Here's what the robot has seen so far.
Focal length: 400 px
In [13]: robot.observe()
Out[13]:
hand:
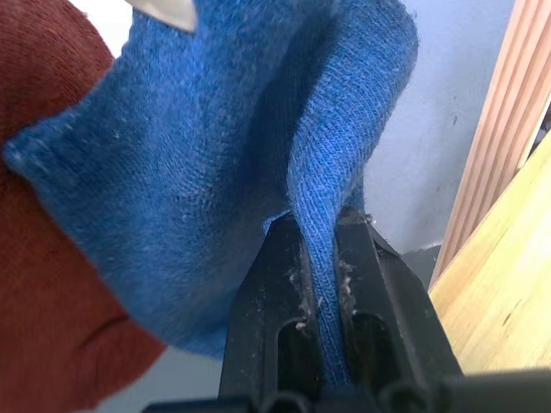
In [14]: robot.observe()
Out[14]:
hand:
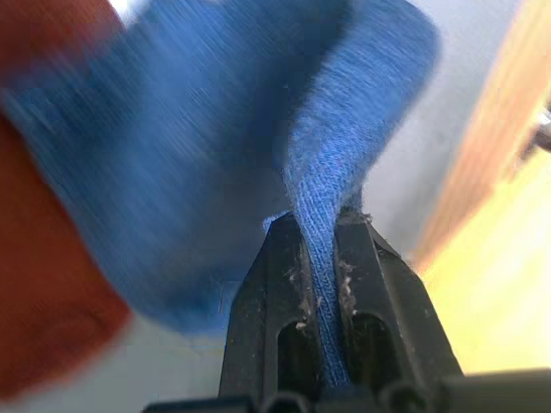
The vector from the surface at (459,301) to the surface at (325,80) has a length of 0.24 meters.
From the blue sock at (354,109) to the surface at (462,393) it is 0.05 meters.
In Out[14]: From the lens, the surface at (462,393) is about 0.05 meters away.
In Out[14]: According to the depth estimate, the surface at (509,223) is 0.33 meters from the camera.
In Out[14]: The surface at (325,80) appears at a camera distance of 0.08 meters.
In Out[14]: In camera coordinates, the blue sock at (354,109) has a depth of 0.08 meters.
